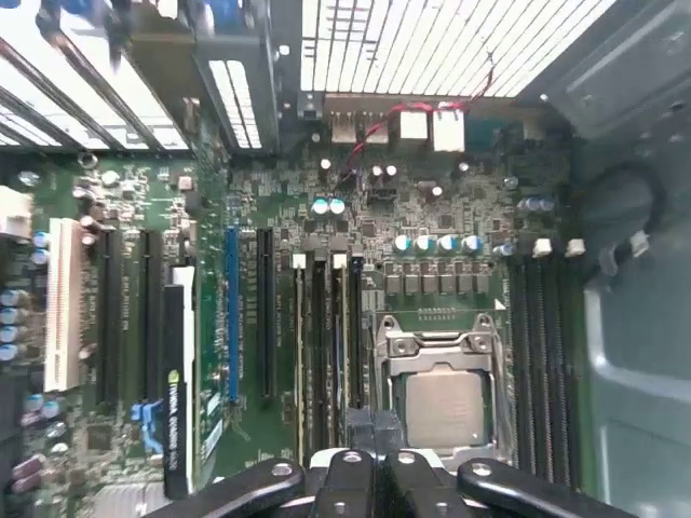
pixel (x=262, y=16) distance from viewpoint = 0.127m
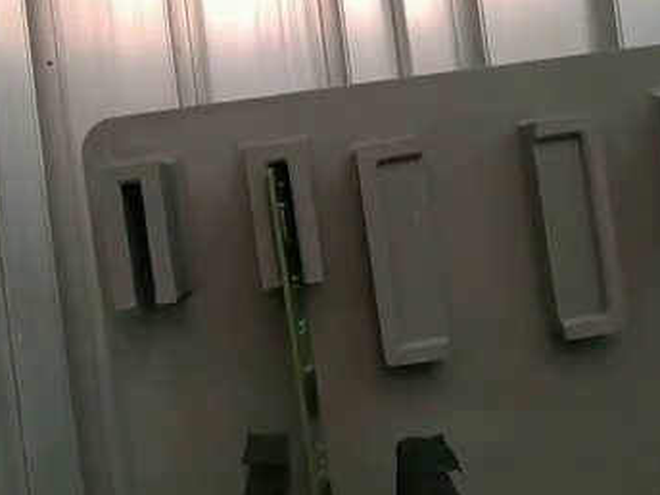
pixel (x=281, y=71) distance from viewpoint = 0.211m
